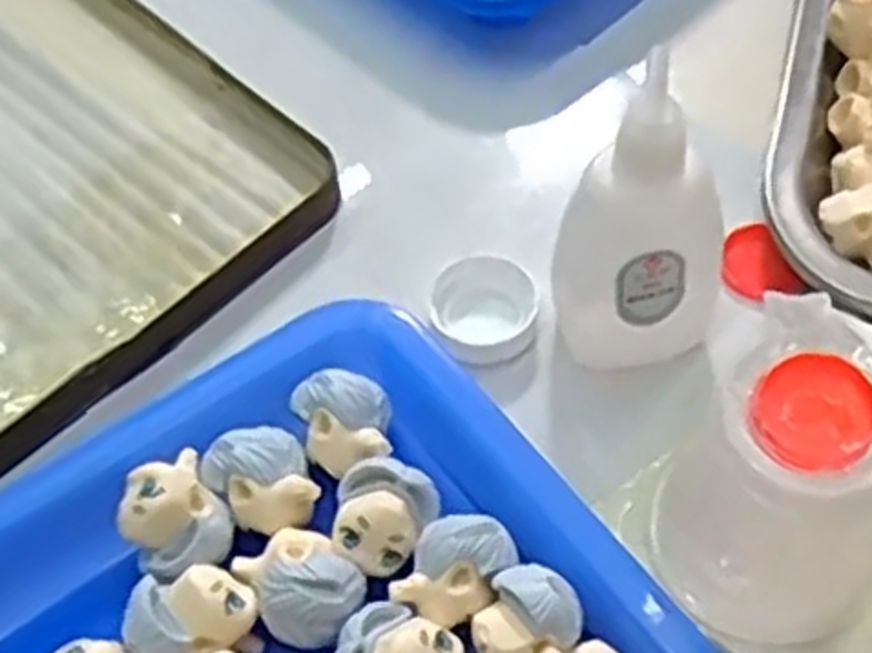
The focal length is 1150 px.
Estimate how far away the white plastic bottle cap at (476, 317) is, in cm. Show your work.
Opposite edges: (483, 254), (483, 368)
Physical size ~ 3.2 cm
Apparent size = 368 - 254 = 114 px
Distance = focal length * physical size / apparent size = 1150 * 3.2 / 114 = 32.3 cm
